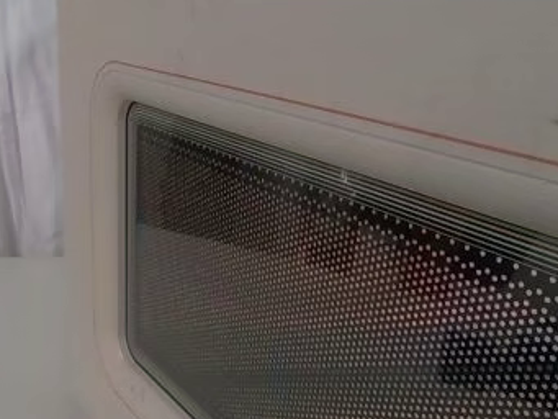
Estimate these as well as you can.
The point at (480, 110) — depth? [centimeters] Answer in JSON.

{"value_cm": 16.0}

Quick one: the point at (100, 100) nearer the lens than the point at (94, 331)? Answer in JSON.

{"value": true}

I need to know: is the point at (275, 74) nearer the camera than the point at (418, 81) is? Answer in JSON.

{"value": false}

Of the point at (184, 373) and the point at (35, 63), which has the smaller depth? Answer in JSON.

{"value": "point at (184, 373)"}

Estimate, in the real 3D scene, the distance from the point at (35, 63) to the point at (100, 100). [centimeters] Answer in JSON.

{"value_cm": 37.1}

